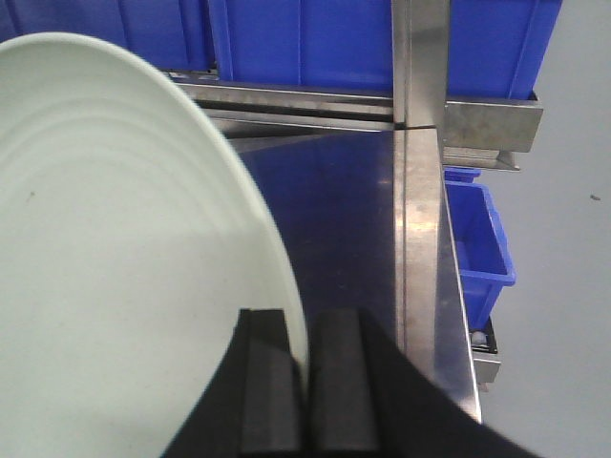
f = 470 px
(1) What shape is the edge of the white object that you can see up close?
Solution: Curved and rounded
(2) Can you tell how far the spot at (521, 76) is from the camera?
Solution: About 60.1 centimeters.
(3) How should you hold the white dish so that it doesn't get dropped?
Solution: Grip it firmly but gently by the rim and keep it steady while moving.
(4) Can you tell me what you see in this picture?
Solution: A large white dish is close to the camera on the left, with a metal frame, blue bins or panels and a plain grey floor behind it.
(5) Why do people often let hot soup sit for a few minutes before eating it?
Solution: They let it cool so that it doesn't burn their mouth.
